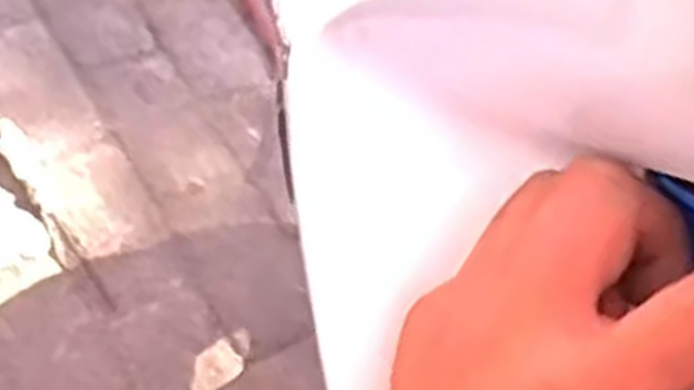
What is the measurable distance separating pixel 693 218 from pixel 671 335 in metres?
0.067

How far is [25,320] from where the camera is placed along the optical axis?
1.100 meters

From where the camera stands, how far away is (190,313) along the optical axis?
1.115 meters

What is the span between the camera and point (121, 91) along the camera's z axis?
1295mm

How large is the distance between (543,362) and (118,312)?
0.843 m

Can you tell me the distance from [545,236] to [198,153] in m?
0.953

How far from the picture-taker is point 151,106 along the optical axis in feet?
4.234

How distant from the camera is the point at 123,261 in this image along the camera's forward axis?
3.777 ft

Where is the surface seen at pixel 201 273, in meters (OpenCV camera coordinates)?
(-0.140, 0.076, 1.143)

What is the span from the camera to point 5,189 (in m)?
1.172

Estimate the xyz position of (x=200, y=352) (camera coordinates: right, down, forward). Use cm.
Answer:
(-13.6, 14.6, 109.1)

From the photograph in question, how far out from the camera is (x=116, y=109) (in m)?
1.281

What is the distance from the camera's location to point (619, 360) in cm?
29.9

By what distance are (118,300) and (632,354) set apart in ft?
2.861

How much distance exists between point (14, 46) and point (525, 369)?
109.5 centimetres

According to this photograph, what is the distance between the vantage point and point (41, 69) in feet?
4.245

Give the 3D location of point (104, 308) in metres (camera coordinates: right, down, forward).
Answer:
(-0.231, 0.108, 1.115)
